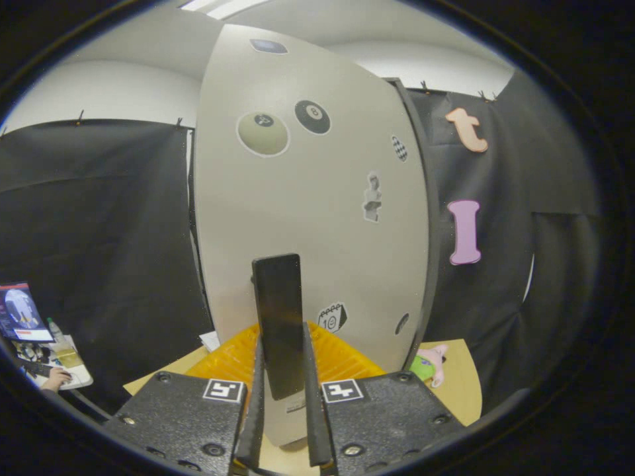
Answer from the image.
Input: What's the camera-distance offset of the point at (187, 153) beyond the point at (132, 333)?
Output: about 35.0 cm
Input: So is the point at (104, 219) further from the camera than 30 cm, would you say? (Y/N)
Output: Y
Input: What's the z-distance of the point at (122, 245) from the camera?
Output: about 73.4 cm
